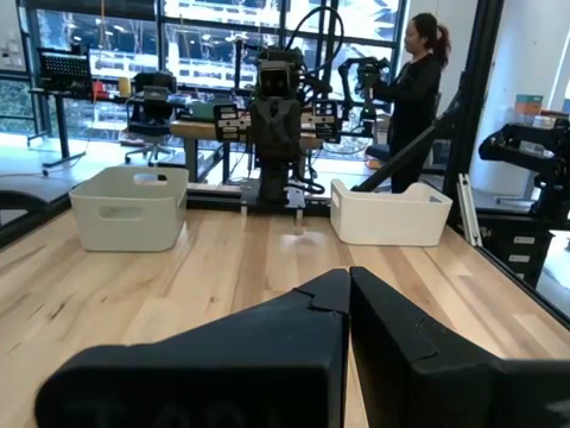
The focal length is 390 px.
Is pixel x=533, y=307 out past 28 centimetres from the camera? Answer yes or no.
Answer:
yes
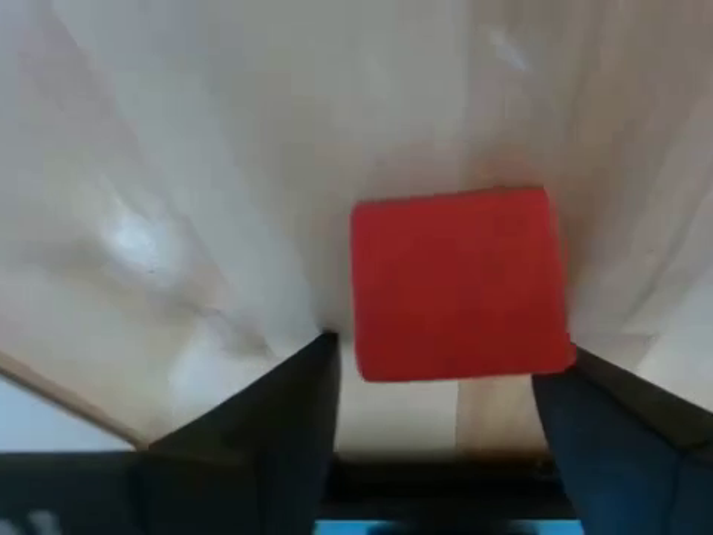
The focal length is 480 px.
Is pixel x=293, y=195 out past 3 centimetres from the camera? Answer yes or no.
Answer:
yes
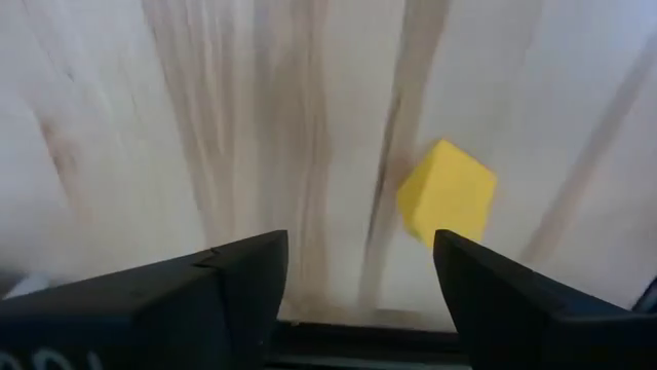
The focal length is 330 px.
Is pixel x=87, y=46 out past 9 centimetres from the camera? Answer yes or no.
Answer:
yes
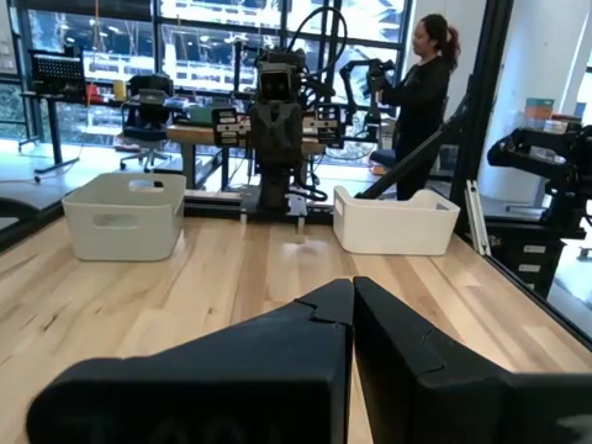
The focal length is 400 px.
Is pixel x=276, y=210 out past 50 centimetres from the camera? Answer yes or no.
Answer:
yes
